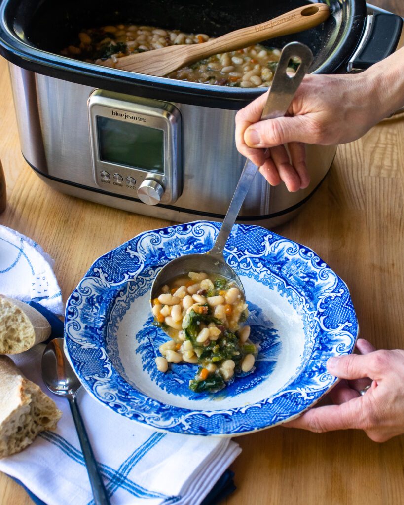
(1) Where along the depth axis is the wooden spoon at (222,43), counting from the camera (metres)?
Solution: 0.889 m
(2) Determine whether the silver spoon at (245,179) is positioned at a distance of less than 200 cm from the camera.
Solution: Yes
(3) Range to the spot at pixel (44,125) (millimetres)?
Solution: 890 mm
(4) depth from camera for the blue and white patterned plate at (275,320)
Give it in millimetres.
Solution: 838 mm
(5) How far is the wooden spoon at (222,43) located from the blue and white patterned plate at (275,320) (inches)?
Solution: 11.2 in
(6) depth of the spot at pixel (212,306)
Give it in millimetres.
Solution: 809 mm
